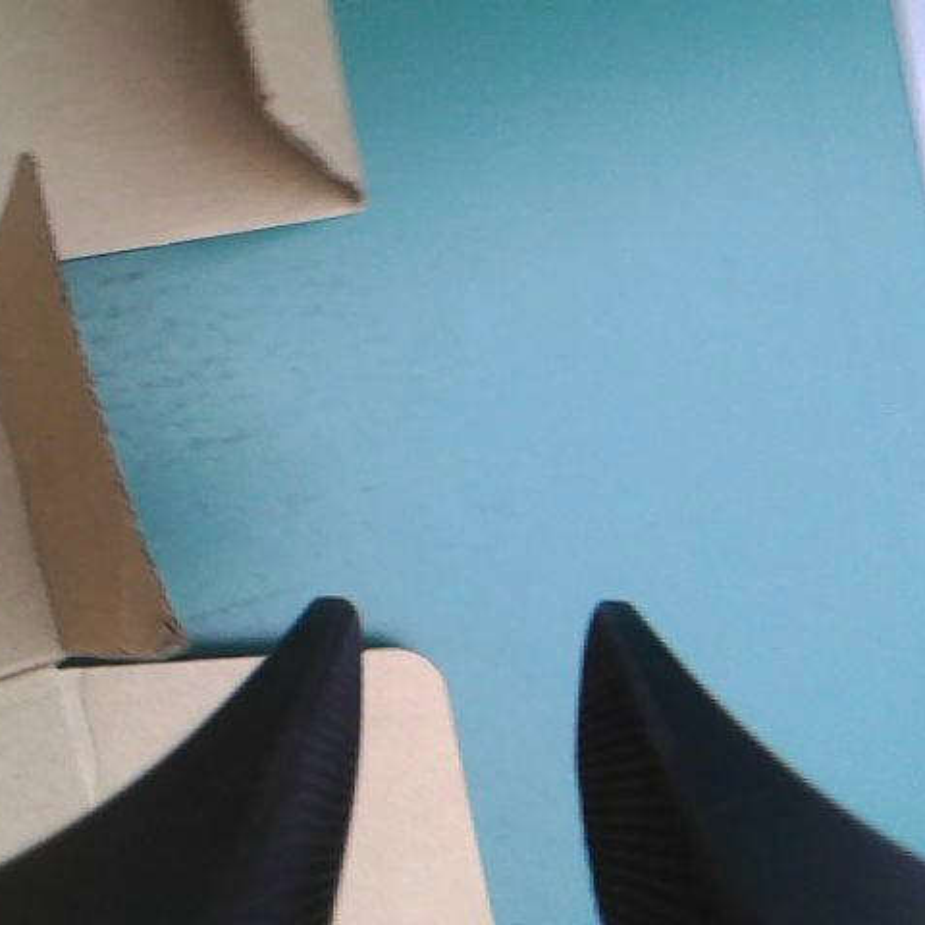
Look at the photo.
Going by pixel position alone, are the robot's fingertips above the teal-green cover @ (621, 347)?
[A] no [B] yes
A

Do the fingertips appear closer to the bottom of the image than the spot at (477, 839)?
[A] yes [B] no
B

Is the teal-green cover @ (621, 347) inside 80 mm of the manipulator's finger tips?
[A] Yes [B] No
B

